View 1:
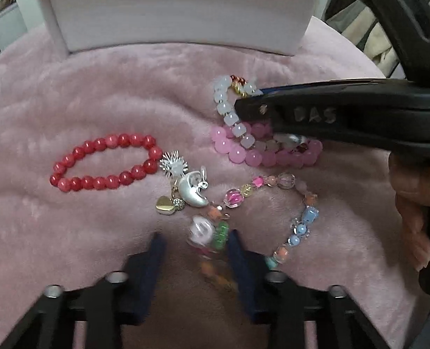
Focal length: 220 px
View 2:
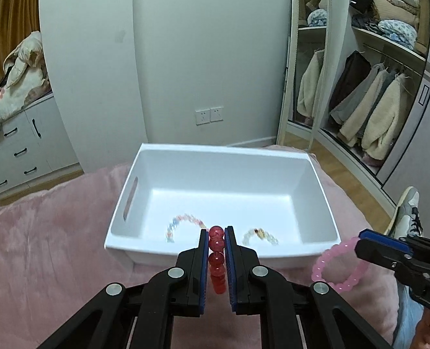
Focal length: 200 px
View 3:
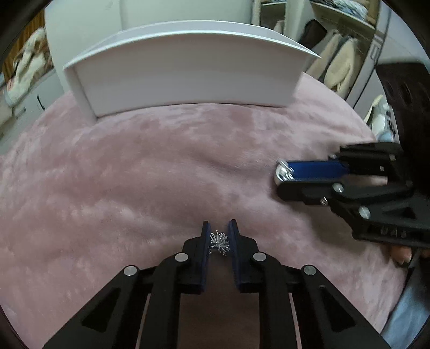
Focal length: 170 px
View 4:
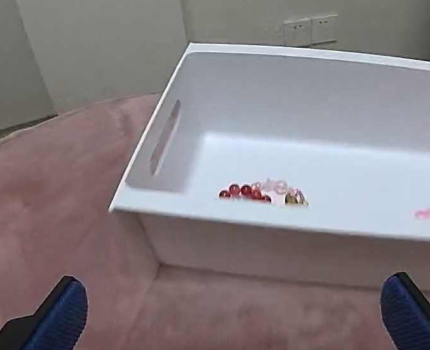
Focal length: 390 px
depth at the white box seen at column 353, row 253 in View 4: 232 mm.
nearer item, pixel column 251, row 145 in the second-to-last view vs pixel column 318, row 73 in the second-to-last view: Pixel column 251, row 145 in the second-to-last view.
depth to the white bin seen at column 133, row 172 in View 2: 284 mm.
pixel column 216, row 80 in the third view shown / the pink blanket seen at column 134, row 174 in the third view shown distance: 138 mm.
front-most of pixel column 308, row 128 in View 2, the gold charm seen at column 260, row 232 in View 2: The gold charm seen at column 260, row 232 in View 2.
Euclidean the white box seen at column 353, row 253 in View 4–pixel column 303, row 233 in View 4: 39 mm.
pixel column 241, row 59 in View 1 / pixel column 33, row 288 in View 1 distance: 255 mm.
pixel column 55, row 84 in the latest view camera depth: 941 mm.
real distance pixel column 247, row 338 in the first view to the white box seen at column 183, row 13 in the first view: 268 mm.
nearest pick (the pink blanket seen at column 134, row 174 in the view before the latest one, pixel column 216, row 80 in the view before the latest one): The pink blanket seen at column 134, row 174 in the view before the latest one.
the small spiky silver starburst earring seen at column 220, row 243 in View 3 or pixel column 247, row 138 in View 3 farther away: Pixel column 247, row 138 in View 3.
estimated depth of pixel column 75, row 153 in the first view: 133 mm.
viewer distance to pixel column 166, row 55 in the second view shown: 809 mm.
